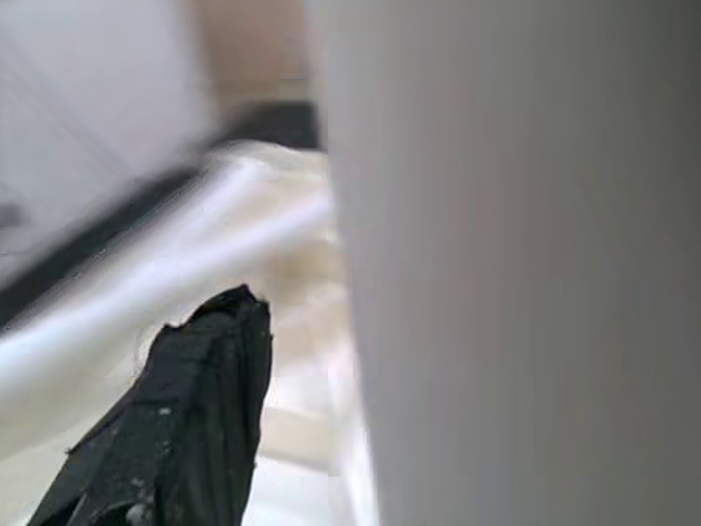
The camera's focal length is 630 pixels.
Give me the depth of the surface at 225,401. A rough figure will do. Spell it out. Three inches
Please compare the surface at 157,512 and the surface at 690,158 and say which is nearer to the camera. The surface at 690,158
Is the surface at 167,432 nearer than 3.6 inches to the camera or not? Yes
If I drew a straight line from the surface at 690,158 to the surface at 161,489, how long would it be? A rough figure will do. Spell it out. Two inches
